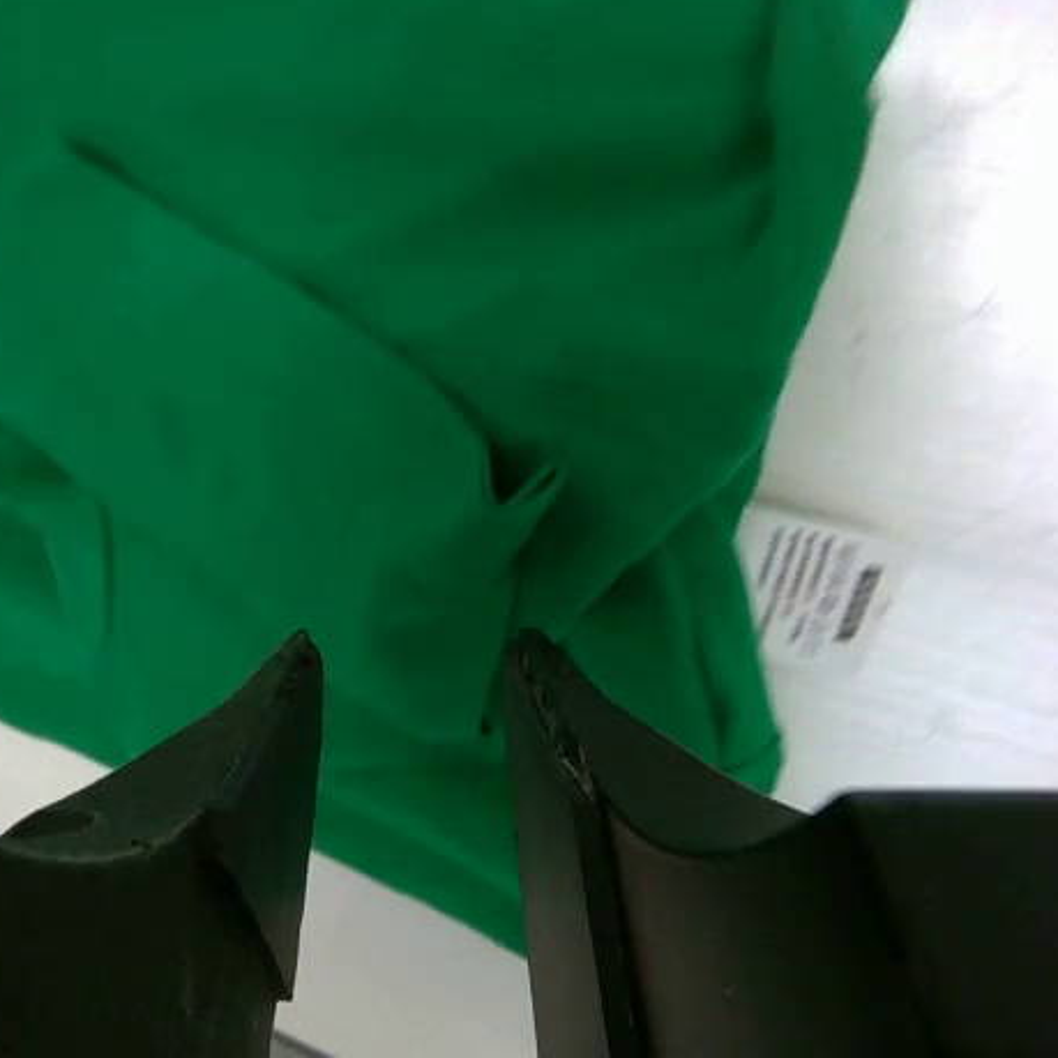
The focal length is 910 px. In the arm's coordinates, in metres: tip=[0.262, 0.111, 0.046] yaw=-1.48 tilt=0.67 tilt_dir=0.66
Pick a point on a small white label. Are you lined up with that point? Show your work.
Small white label: pixel (826, 579)
Where the gripper would land if lowered vertically: (504, 556)
Gap right in the picture ≈ 0.064 m
Gap up in the picture ≈ -0.002 m
Picture right, in the arm's axes = (cos(yaw), sin(yaw)) = (cos(-1.48), sin(-1.48)) = (0.091, -0.996)
Picture up, in the arm's axes = (-sin(yaw), cos(yaw)) = (0.996, 0.091)
Move = gap right * picture right + gap up * picture up = 0.064 * (0.091, -0.996) + (-0.002) * (0.996, 0.091) = (0.004, -0.064) m
Goal = tip + move = (0.262, 0.111) + (0.004, -0.064) = (0.266, 0.047) m
Length of the move = sqrt(0.004^2 + (-0.064)^2) = 0.064 m
Lined up (within 0.02 m)? 0.064 >= 0.02, so no
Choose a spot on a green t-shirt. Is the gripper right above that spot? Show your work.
Green t-shirt: pixel (155, 310)
Where the gripper would land if lowered vertically: (504, 556)
Gap right in the picture ≈ -0.086 m
Gap up in the picture ≈ 0.050 m
Picture right, in the arm's axes = (cos(yaw), sin(yaw)) = (cos(-1.48), sin(-1.48)) = (0.091, -0.996)
Picture up, in the arm's axes = (-sin(yaw), cos(yaw)) = (0.996, 0.091)
Move = gap right * picture right + gap up * picture up = -0.086 * (0.091, -0.996) + 0.050 * (0.996, 0.091) = (0.042, 0.090) m
Goal = tip + move = (0.262, 0.111) + (0.042, 0.090) = (0.304, 0.201) m
Length of the move = sqrt(0.042^2 + 0.090^2) = 0.099 m
Lined up (within 0.02 m)? 0.099 >= 0.02, so no
